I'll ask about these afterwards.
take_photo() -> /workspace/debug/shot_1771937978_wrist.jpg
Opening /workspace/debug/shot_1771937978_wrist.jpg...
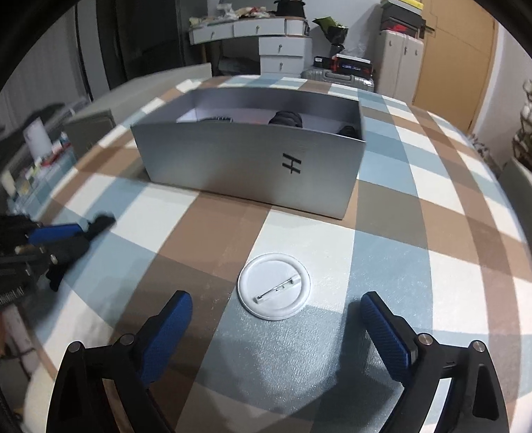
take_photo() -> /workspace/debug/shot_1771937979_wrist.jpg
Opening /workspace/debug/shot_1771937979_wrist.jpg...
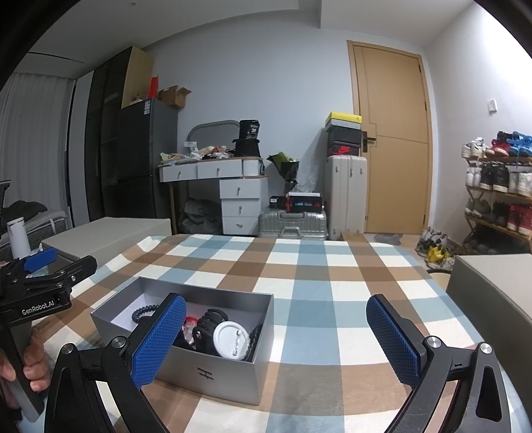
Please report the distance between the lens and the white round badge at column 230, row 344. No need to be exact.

It's about 0.18 metres away.

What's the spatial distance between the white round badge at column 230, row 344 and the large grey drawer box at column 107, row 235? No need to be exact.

They're about 0.53 metres apart.

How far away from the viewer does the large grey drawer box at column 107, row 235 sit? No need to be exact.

0.50 metres.

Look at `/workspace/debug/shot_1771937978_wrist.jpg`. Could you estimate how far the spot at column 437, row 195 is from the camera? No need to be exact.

It's about 0.17 metres away.

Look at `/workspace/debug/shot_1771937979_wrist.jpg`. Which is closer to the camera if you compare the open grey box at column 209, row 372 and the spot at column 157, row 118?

The open grey box at column 209, row 372 is in front.

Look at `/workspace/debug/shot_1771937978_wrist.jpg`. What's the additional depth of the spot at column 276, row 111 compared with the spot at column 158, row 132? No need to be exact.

Close to 0.06 metres.

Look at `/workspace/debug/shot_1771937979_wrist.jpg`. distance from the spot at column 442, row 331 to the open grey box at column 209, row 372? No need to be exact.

Close to 0.28 metres.

